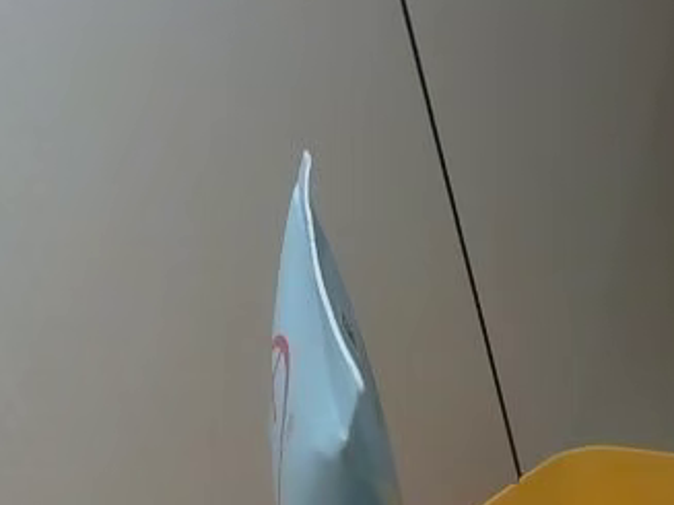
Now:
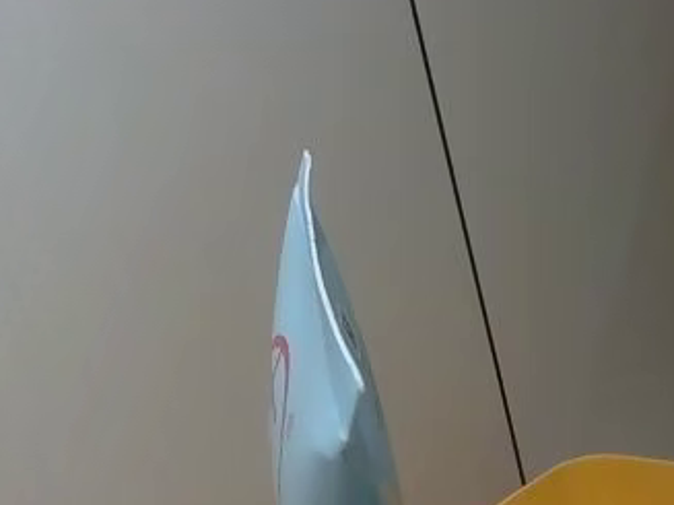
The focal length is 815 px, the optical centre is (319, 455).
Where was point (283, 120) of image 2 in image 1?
[274, 119]
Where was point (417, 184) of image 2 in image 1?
[410, 180]
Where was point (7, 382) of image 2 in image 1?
[3, 384]
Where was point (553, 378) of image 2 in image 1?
[549, 371]
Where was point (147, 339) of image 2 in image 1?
[141, 339]
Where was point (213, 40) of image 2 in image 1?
[203, 40]
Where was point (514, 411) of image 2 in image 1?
[510, 405]
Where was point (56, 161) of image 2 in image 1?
[48, 164]
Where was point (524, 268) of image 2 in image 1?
[518, 263]
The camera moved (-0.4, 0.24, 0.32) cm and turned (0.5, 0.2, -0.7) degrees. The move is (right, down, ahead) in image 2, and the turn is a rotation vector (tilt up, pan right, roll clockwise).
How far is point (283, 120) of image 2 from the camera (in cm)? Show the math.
In image 1: (274, 119)
Lens distortion: small
Without the rotation = (274, 119) rotated by (-0.5, -0.2, 0.7) degrees = (275, 127)
Disparity in x = 275 - 283 = -8 px, too small to triangulate
Depth: about 44.8 cm
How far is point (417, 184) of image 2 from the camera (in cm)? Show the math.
In image 1: (410, 180)
Lens distortion: small
Without the rotation = (410, 180) rotated by (-0.5, -0.2, 0.7) degrees = (410, 189)
Disparity in x = 410 - 417 = -7 px, too small to triangulate
Depth: about 51.8 cm
